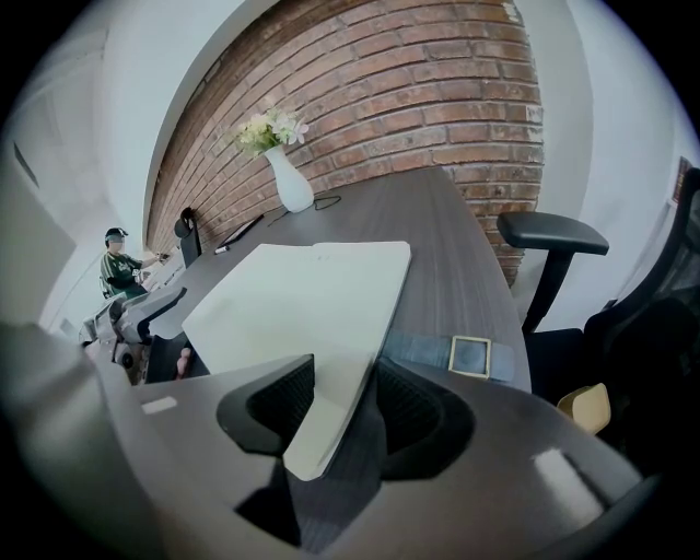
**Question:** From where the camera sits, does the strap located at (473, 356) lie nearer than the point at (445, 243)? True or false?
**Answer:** true

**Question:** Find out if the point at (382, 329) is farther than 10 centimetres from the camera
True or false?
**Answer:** true

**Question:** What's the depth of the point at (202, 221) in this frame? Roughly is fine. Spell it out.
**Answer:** ninety-three centimetres

